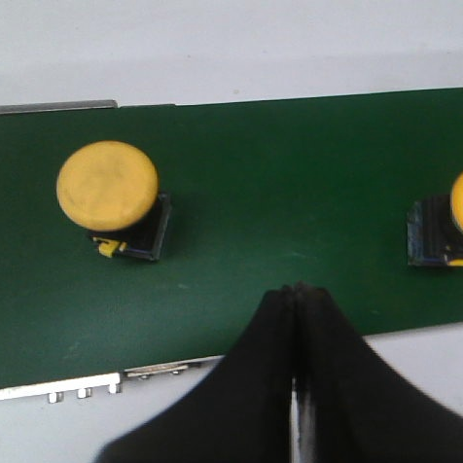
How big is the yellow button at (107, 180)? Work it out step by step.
Real span: about 3.7 cm
Opposite edges: (107, 141), (107, 230)
Span in pixels = 230 - 141 = 89 px
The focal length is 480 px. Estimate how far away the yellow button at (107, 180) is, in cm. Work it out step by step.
Depth = focal length * real span / span in pixels = 480 * 3.7 / 89 = 20.0 cm
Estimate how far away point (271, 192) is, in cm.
27.7
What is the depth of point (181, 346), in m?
0.25
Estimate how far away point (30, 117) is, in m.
0.27
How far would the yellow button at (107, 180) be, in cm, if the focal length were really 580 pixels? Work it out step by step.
Depth = focal length * real span / span in pixels = 580 * 3.7 / 89 = 24.1 cm
